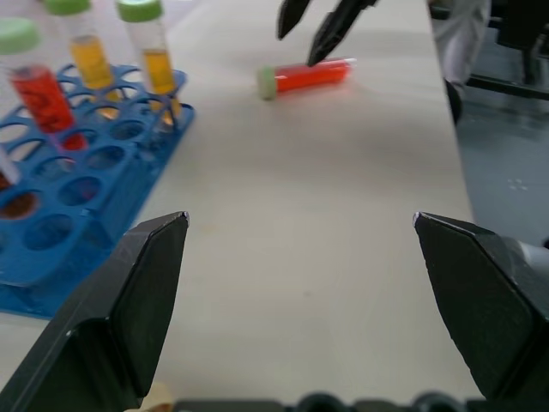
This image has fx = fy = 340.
[request] Is pixel (511, 342) located more distant from the camera compared to pixel (74, 198)? True or false?
[reply] False
[request] What is the depth value of pixel (127, 116)? Roughly is fine.
[reply] Looks like 282 millimetres.
[request] depth check: pixel (185, 107) vs pixel (131, 389), which is farther
[reply] The farther one is pixel (185, 107).
[request] How much distance separates the camera from pixel (136, 159)? Roughly is fine.
[reply] I'd estimate 262 millimetres.
[request] What's the camera's distance to pixel (123, 200)? Roughly is fine.
[reply] I'd estimate 244 millimetres.
[request] Please determine how far apart pixel (123, 200) and pixel (131, 389) are. Roughly is fine.
[reply] Around 199 millimetres, point to point.
